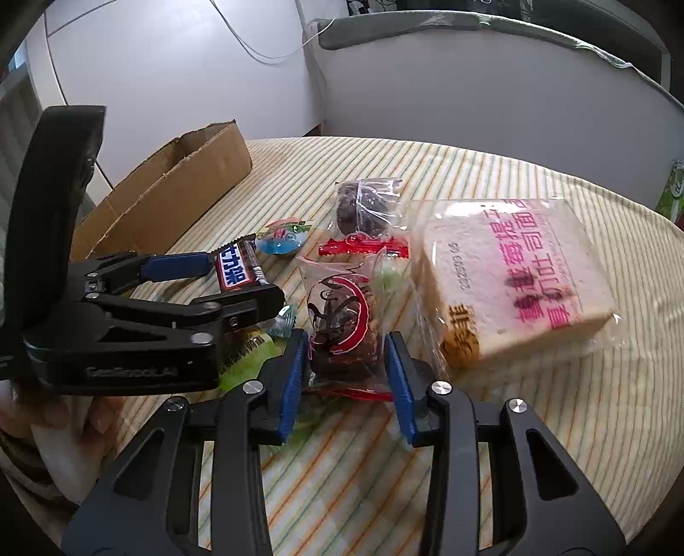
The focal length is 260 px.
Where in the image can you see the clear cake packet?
[342,325]

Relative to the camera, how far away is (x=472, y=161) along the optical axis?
0.21 metres

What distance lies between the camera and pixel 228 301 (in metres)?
0.11

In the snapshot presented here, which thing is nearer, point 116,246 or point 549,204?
point 549,204

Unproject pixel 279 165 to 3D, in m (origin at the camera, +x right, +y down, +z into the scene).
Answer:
(-0.070, -0.117, 0.270)

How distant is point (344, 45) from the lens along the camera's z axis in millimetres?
490

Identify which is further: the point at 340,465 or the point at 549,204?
the point at 549,204

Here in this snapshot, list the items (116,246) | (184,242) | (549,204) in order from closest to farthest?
1. (549,204)
2. (116,246)
3. (184,242)

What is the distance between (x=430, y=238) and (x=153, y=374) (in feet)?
0.41

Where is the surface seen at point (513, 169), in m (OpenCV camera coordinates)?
(0.159, -0.095, 0.195)

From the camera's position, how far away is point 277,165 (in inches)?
10.65

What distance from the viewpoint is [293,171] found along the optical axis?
0.25 metres

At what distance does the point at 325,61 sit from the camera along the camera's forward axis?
0.55 metres

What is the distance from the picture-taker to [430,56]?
0.44 meters

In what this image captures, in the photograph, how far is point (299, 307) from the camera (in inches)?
5.84

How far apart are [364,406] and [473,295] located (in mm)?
67

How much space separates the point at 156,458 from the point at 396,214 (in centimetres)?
18.2

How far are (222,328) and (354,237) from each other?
0.300 feet
